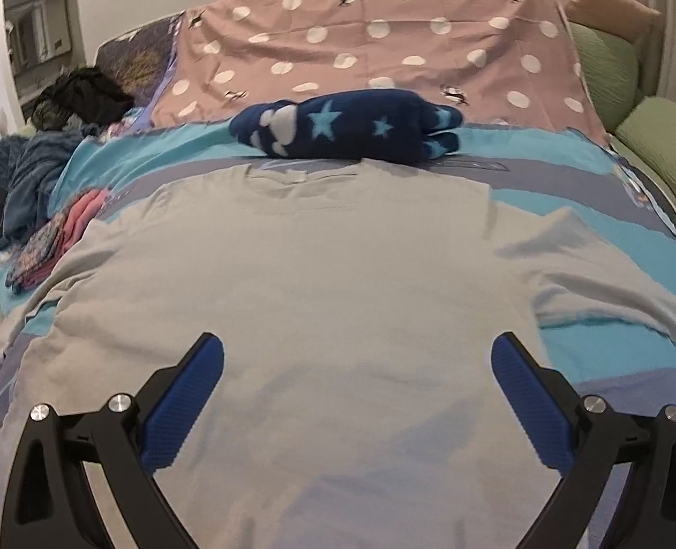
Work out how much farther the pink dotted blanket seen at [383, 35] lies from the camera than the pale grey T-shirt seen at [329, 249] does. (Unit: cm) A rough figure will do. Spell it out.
fifty-three centimetres
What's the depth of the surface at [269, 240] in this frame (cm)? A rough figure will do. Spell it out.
thirty centimetres
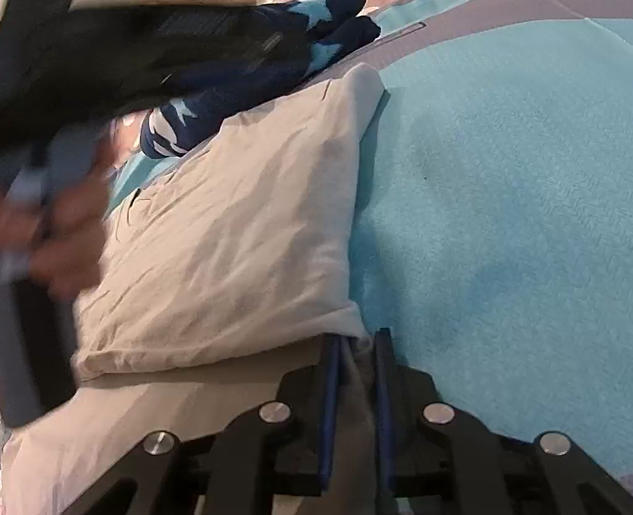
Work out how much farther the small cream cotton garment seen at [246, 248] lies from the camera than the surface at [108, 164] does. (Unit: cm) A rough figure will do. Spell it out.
five centimetres
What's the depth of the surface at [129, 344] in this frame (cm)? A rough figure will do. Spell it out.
twenty centimetres
